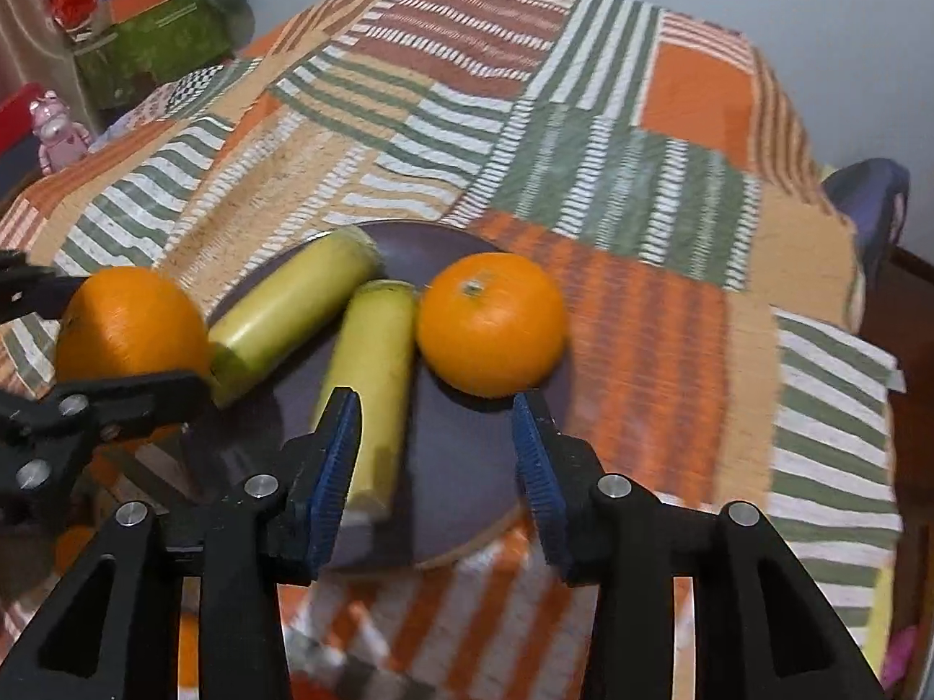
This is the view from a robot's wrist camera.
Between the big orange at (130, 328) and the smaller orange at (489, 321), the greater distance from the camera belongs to the smaller orange.
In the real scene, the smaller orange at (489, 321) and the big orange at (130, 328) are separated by 5 inches, point to point.
